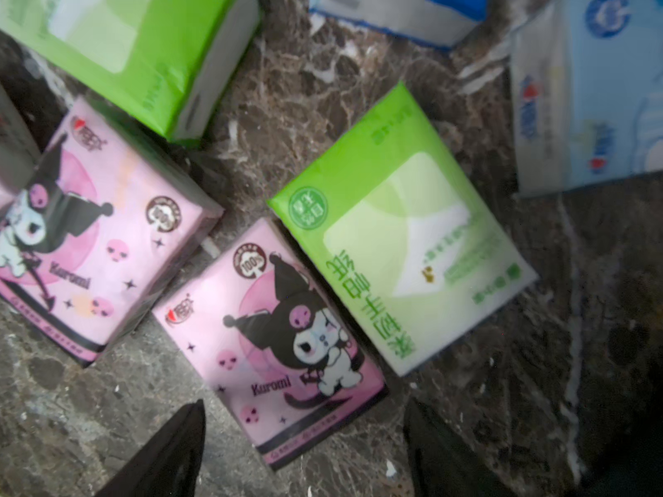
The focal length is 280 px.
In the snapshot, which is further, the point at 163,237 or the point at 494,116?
the point at 494,116

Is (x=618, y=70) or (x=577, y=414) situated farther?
(x=577, y=414)

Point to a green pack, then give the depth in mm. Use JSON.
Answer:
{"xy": [402, 227], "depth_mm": 88}

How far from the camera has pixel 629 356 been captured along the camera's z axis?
131mm

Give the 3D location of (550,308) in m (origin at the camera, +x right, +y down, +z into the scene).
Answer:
(0.090, 0.023, 0.126)

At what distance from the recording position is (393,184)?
0.086m

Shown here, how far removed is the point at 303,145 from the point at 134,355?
116 millimetres

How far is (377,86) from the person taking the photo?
0.362ft

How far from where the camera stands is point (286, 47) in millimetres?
106

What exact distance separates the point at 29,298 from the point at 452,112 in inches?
6.52

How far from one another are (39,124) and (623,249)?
0.793 feet

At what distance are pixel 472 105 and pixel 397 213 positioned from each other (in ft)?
0.193

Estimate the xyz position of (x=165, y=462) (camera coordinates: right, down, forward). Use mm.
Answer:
(-41, 49, 63)

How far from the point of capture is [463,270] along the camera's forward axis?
0.299 feet

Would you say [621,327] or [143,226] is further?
[621,327]

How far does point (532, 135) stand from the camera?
0.105 m

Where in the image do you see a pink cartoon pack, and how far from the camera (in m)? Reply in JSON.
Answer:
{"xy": [269, 345], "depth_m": 0.092}

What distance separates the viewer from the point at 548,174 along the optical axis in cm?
10.1

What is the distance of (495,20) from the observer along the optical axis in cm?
11.0
